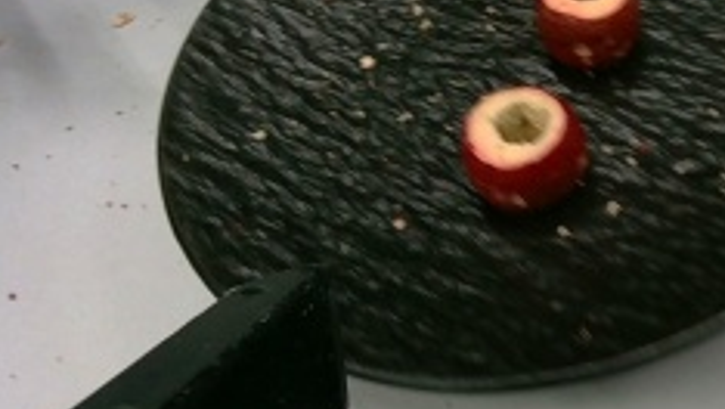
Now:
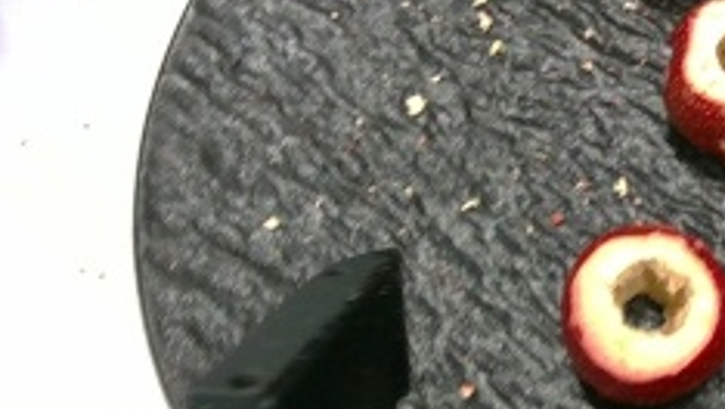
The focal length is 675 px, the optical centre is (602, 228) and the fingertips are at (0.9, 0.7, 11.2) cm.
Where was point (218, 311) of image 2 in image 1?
[216, 188]
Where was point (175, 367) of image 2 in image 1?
[185, 220]
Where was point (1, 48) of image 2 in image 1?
[60, 81]
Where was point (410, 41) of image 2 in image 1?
[364, 26]
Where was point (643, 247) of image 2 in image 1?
[514, 95]
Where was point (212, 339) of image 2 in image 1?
[211, 203]
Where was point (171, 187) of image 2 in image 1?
[186, 115]
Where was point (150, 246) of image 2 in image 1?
[169, 148]
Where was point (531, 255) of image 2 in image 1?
[449, 141]
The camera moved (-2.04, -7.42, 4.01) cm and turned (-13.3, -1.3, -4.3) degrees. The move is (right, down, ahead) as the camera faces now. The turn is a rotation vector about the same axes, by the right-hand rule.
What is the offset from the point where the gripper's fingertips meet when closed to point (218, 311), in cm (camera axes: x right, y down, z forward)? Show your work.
Match in image 1: (216, 188)
Lens distortion: small
With the camera's turn undone = (216, 188) rotated by (13.3, 1.3, 4.3) degrees = (229, -3)
Shift in y = -3 − 311 = -314 px
Pixels from centre = -3 − 228 = -231 px
Depth = (focal length × move down − pixels from centre × move ahead) ÷ shift = (675 × (-7.42) − (-231) × 4.01) ÷ (-314) = (-5008.5 − (-926.31)) ÷ (-314) = -4082.19 ÷ (-314) = 13.0 cm
Right of the camera = (x − centre x) × depth ÷ focal length = (218 − 602) × 13.0 ÷ 675 = -7.4 cm
Down from the camera = (y − centre y) × depth ÷ focal length = (311 − 228) × 13.0 ÷ 675 = 1.6 cm
Offset = (right, down, depth) − fingertips = (-7.4, 1.6, 13.0) − (0.9, 0.7, 11.2) = (-8.3, 0.9, 1.8) cm
Between the fingers? no
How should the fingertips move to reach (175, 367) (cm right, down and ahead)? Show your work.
Match in image 1: (185, 220)
Lens distortion: small
With the camera's turn undone = (185, 220) rotated by (13.3, 1.3, 4.3) degrees = (199, 29)
Shift in y = 29 − 367 = -338 px
Pixels from centre = 29 − 228 = -199 px
Depth = (focal length × move down − pixels from centre × move ahead) ÷ shift = (675 × (-7.42) − (-199) × 4.01) ÷ (-338) = (-5008.5 − (-797.99)) ÷ (-338) = -4210.51 ÷ (-338) = 12.5 cm
Right of the camera = (x − centre x) × depth ÷ focal length = (175 − 602) × 12.5 ÷ 675 = -7.9 cm
Down from the camera = (y − centre y) × depth ÷ focal length = (367 − 228) × 12.5 ÷ 675 = 2.6 cm
Offset = (right, down, depth) − fingertips = (-7.9, 2.6, 12.5) − (0.9, 0.7, 11.2) = (-8.8, 1.9, 1.3) cm
Between the fingers? no
